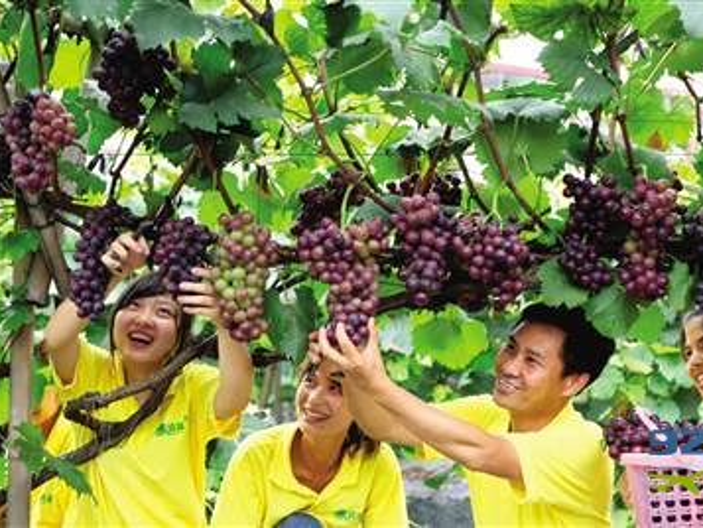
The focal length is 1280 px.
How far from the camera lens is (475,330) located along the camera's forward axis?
2762mm

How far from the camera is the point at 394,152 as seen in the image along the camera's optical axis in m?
2.41

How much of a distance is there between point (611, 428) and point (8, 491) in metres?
1.11

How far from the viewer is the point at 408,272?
6.56 feet

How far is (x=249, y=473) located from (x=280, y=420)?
112 inches

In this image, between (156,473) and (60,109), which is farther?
(156,473)

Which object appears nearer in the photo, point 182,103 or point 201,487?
point 182,103

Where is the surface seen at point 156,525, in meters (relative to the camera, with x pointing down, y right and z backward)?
(0.57, -0.43, -2.79)

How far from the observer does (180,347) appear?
104 inches

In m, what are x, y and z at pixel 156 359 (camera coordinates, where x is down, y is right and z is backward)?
(0.21, -0.43, -2.80)

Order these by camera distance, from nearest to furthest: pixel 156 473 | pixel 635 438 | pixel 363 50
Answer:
pixel 363 50
pixel 635 438
pixel 156 473

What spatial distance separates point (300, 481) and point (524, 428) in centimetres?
60

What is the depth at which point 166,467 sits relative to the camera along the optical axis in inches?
110

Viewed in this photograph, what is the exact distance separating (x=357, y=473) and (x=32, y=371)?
0.94 m

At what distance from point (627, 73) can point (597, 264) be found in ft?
1.21

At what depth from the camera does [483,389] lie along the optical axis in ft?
21.5

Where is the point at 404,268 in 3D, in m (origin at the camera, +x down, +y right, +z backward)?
(0.01, 0.08, -2.03)

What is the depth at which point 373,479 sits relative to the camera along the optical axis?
3031 millimetres

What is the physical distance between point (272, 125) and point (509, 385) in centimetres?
72

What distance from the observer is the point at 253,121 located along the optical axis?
80.9 inches

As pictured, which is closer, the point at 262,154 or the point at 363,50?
the point at 363,50

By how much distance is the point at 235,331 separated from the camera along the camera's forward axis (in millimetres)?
1979

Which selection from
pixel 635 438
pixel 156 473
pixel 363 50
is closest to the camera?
pixel 363 50
